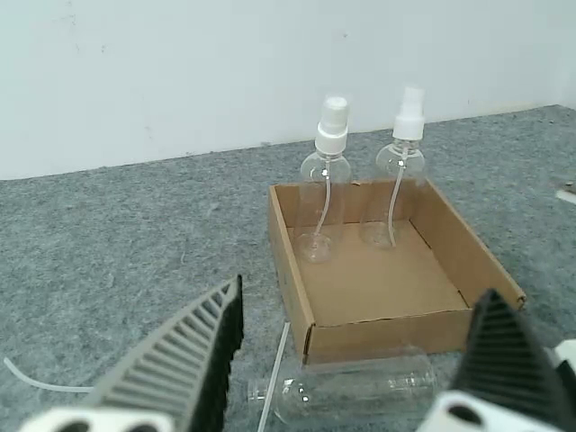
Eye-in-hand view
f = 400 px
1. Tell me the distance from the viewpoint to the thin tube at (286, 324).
33 centimeters
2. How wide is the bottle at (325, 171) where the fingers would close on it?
4 centimeters
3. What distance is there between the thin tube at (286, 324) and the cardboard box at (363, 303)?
7 centimeters
